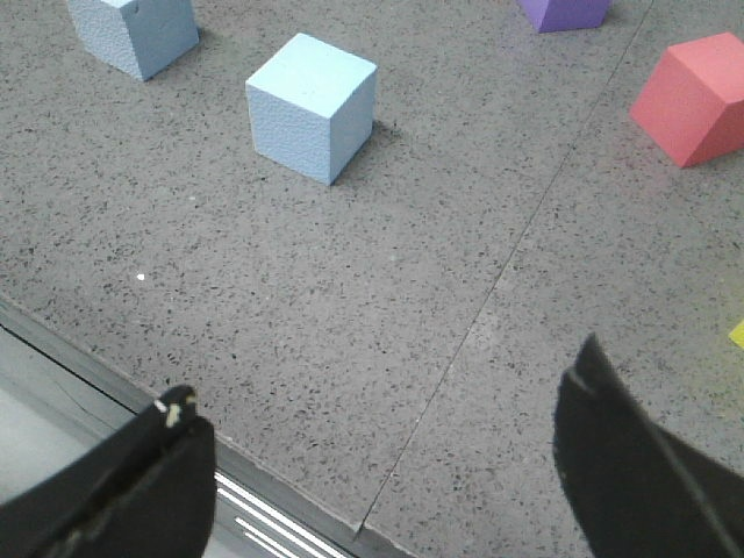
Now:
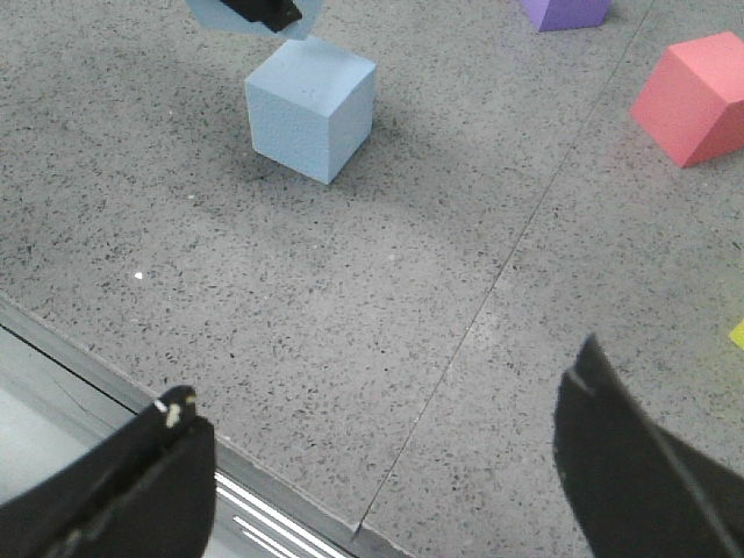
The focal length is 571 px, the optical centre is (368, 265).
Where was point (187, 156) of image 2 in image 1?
[189, 157]
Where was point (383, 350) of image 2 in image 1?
[384, 350]
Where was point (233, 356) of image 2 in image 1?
[234, 357]
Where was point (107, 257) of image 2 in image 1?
[109, 258]
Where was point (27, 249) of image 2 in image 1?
[29, 250]
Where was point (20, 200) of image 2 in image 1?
[22, 202]
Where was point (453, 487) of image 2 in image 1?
[455, 487]
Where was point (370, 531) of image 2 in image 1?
[372, 531]
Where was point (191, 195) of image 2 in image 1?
[192, 197]
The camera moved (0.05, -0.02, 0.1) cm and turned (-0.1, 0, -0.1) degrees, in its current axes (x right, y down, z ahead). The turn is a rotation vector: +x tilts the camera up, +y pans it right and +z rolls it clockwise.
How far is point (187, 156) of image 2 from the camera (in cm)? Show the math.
Match in image 1: (189, 157)
Lens distortion: small
Corrected for the turn = (189, 157) rotated by (0.1, 0, 0.1) degrees = (189, 156)
Parallax in x = 189 - 187 = 2 px, too small to triangulate
Estimated depth ≈ 38.5 cm
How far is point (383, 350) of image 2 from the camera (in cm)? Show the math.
Match in image 1: (384, 350)
Lens distortion: small
Corrected for the turn = (384, 350) rotated by (0.1, 0, 0.1) degrees = (384, 349)
Parallax in x = 384 - 383 = 1 px, too small to triangulate
Estimated depth ≈ 31.6 cm
